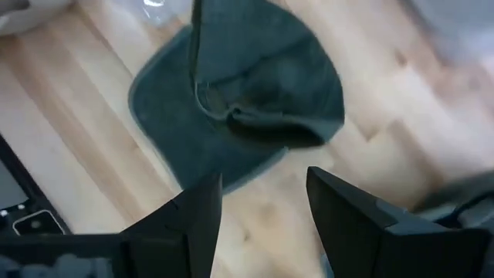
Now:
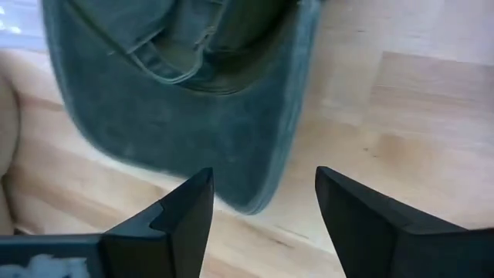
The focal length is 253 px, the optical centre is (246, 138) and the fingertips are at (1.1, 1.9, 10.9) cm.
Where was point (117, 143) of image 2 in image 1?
[142, 108]
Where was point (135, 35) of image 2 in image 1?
[206, 77]
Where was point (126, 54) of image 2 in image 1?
[194, 81]
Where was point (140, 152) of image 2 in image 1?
[148, 121]
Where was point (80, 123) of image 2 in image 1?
[135, 86]
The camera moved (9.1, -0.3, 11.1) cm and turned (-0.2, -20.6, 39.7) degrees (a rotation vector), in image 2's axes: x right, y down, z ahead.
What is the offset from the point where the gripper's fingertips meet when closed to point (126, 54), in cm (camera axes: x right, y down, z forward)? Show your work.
In image 1: (194, 81)
Lens distortion: small
With the camera's turn undone = (194, 81) rotated by (0.2, 20.6, -39.7) degrees = (255, 97)
Disparity in x = 255 - 126 = 129 px
Pixels from centre = 255 - 246 = 9 px
Depth = (focal length · move right - pixels from centre · move ahead) / disparity = (253 · 9.1 - 9 · 11.1) / 129 = (2302.3 - 99.9) / 129 = 2202.4 / 129 = 17.1 cm
Right of the camera = (x - centre x) · depth / focal length = (126 - 246) · 17.1 / 253 = -8.1 cm
Down from the camera = (y - centre y) · depth / focal length = (54 - 138) · 17.1 / 253 = -5.7 cm
Offset = (right, down, depth) - fingertips = (-8.1, -5.7, 17.1) - (1.1, 1.9, 10.9) = (-9.2, -7.6, 6.2) cm
Is that point where the fingertips would close? no
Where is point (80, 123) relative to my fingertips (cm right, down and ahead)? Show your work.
In image 1: (135, 86)
Lens distortion: small
With the camera's turn undone = (135, 86) rotated by (0.2, 20.6, -39.7) degrees = (219, 137)
Disparity in x = 219 - 80 = 139 px
Pixels from centre = 219 - 246 = -27 px
Depth = (focal length · move right - pixels from centre · move ahead) / disparity = (253 · 9.1 - (-27) · 11.1) / 139 = (2302.3 - (-299.7)) / 139 = 2602 / 139 = 18.7 cm
Right of the camera = (x - centre x) · depth / focal length = (80 - 246) · 18.7 / 253 = -12.3 cm
Down from the camera = (y - centre y) · depth / focal length = (123 - 138) · 18.7 / 253 = -1.1 cm
Offset = (right, down, depth) - fingertips = (-12.3, -1.1, 18.7) - (1.1, 1.9, 10.9) = (-13.4, -3.0, 7.8) cm
Is that point where the fingertips would close? no
